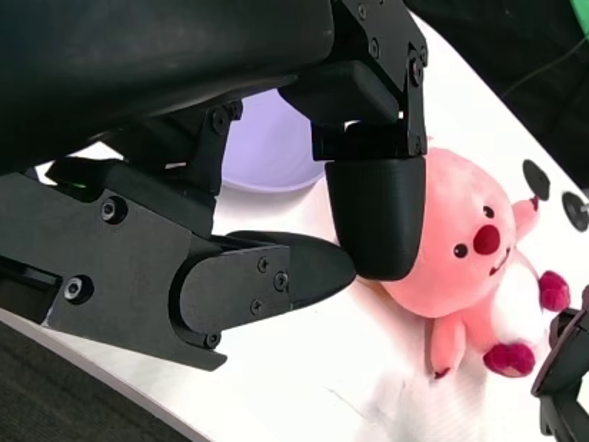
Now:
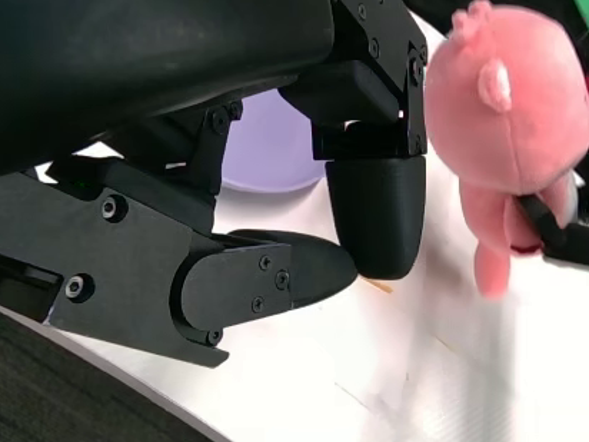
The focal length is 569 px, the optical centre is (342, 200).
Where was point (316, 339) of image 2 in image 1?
[312, 344]
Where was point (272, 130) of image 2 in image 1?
[271, 128]
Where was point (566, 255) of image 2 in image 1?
moved
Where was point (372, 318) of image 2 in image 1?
[369, 323]
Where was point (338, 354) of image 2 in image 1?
[334, 359]
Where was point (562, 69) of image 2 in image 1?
moved
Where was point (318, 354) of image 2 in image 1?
[313, 359]
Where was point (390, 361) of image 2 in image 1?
[387, 367]
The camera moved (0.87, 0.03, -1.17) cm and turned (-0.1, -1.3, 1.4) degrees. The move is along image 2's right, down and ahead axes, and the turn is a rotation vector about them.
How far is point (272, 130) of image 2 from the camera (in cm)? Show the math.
In image 1: (271, 128)
Lens distortion: small
Corrected for the turn = (271, 128) rotated by (0.1, 1.3, -1.4) degrees = (282, 129)
Parallax in x = 282 - 272 = 10 px
Pixels from centre = 282 - 342 = -60 px
Depth = (focal length × move right - pixels from centre × move ahead) / parallax = (569 × 0.87 - (-60) × (-1.17)) / 10 = (495.03 - 70.2) / 10 = 424.83 / 10 = 42.5 cm
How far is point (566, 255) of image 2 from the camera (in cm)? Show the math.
In image 1: it moved, so can't triangulate
Depth ≈ 38.9 cm
